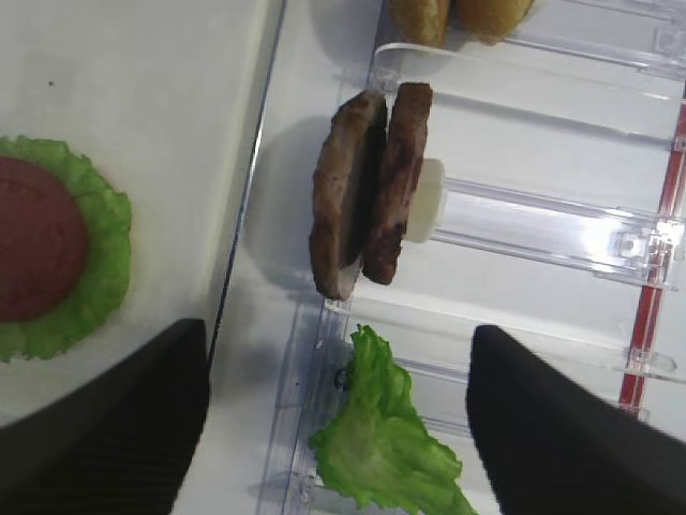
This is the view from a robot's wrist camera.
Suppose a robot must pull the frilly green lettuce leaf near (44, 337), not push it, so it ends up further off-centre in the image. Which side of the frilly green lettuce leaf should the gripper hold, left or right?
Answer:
Left
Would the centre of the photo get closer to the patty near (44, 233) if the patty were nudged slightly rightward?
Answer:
Yes
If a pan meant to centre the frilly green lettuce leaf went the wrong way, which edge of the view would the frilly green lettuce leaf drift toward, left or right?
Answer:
Left
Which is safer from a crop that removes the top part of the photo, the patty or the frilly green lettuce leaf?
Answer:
The frilly green lettuce leaf
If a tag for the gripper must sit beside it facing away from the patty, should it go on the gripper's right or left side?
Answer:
Right
